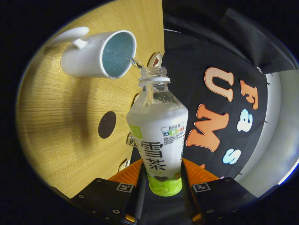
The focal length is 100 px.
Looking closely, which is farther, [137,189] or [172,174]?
[172,174]

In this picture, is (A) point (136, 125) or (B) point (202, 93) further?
(B) point (202, 93)

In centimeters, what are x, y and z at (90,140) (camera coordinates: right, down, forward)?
(-18.5, 9.6, 26.7)

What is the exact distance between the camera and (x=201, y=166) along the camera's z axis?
26.55 inches

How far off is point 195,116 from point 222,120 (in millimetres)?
252

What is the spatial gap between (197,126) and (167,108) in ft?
2.335

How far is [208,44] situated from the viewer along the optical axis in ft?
2.404

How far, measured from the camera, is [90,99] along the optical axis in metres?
0.236

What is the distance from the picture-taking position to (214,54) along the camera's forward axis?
722mm

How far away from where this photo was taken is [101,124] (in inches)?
12.23

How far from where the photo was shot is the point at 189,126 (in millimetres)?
701

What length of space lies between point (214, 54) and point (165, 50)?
0.504 meters

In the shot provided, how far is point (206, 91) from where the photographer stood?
71.2 cm

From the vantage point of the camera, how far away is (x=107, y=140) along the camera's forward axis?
14.49 inches

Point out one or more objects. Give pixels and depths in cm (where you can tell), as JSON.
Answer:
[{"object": "thin clear stream", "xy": [134, 61]}, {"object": "cup", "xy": [99, 54], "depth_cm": 7.3}, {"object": "bottle", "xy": [159, 131], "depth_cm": 7.8}, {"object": "dark round coaster", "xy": [107, 124], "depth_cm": 34.8}, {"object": "table", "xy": [64, 125]}]

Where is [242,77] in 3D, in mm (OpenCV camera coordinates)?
(953, -445, 677)

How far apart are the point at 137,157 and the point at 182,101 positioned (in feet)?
2.035

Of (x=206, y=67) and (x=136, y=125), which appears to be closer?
(x=136, y=125)
